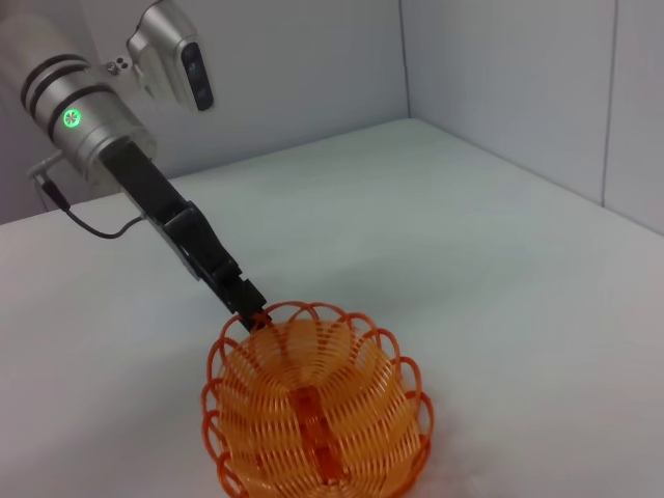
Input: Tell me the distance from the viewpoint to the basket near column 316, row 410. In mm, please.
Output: roughly 402 millimeters
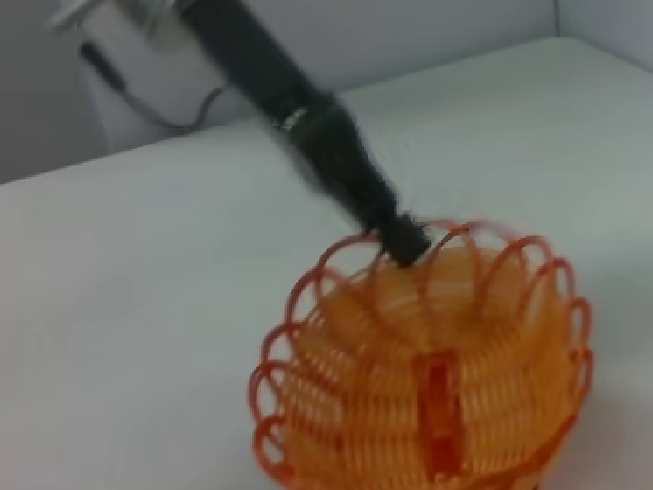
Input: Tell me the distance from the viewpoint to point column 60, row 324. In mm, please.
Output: roughly 619 millimeters
